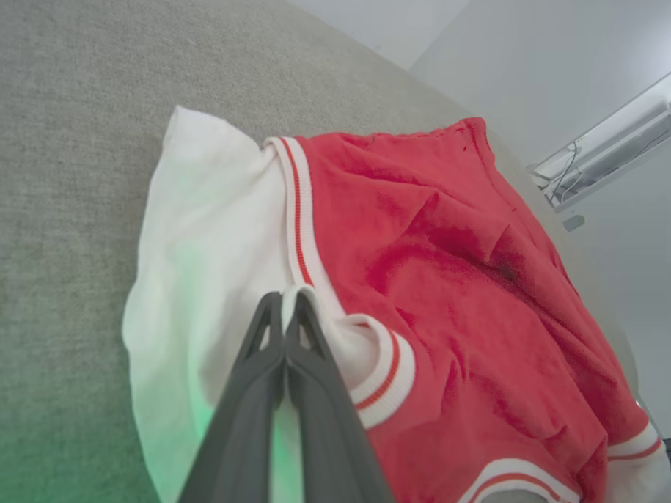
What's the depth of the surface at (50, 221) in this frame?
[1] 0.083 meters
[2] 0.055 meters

[1]

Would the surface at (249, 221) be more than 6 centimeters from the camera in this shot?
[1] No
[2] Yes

[2]

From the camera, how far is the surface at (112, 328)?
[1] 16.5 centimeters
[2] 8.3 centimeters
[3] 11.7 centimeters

[2]

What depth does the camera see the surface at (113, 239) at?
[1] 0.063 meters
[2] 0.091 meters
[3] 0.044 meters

[2]

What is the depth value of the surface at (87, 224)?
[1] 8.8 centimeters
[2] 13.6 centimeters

[1]

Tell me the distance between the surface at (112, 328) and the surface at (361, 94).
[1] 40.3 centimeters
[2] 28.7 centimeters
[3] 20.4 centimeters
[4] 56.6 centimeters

[3]

